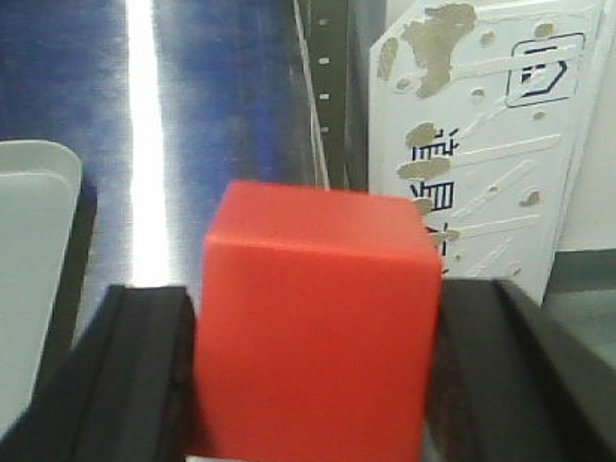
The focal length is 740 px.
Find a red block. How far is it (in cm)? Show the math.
Pixel: (323, 283)
Edge pixels: (199, 316), (433, 340)
Apparent size = √((433 − 199)² + (340 − 316)²) = 235 px
True size ≈ 3.1 cm
Depth = focal length × true size / apparent size = 740 × 3.1 / 235 = 9.8 cm
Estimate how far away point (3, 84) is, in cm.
47.6
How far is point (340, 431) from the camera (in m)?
0.102
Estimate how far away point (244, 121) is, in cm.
43.9
